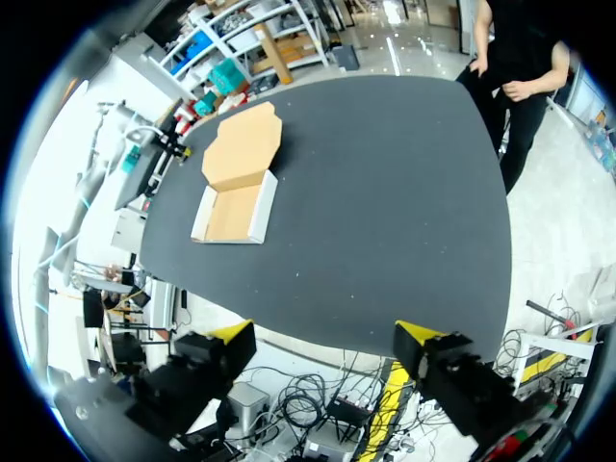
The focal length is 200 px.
The box @ column 235, row 212 has a depth from the camera of 429 millimetres.
The spot at column 379, row 127 is at a depth of 364 millimetres.
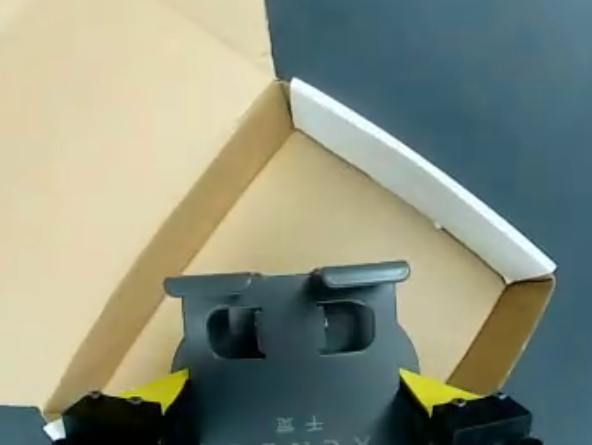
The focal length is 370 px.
The spot at column 348, row 26 has a depth from the camera of 197 millimetres.
The spot at column 433, row 225 is at a depth of 167 millimetres.
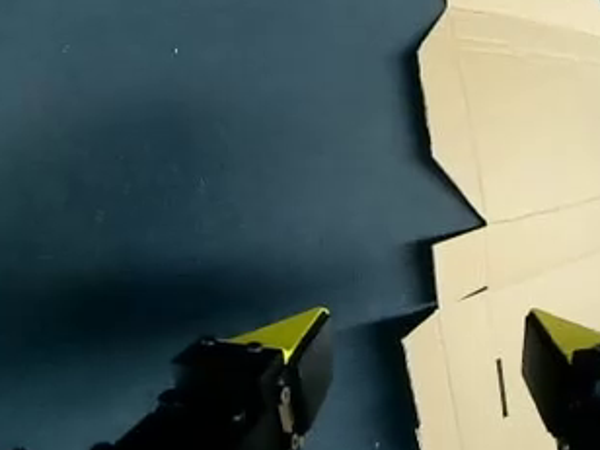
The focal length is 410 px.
The spot at column 150, row 149 has a depth from the camera of 181 millimetres.
The spot at column 189, row 367 is at a depth of 81 millimetres.
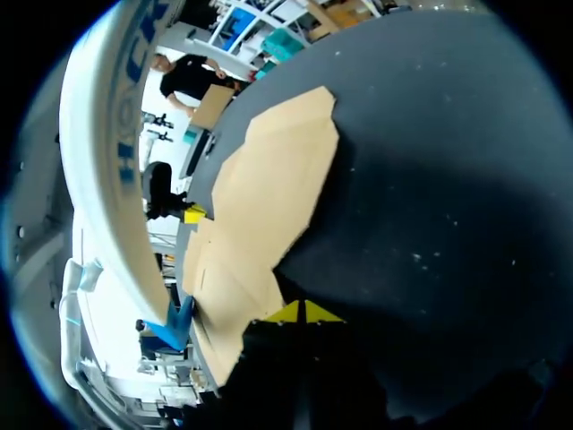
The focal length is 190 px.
The cardboard @ column 269, row 179 has a depth from the camera of 184 millimetres.
The spot at column 372, row 290 is at a depth of 90 millimetres.
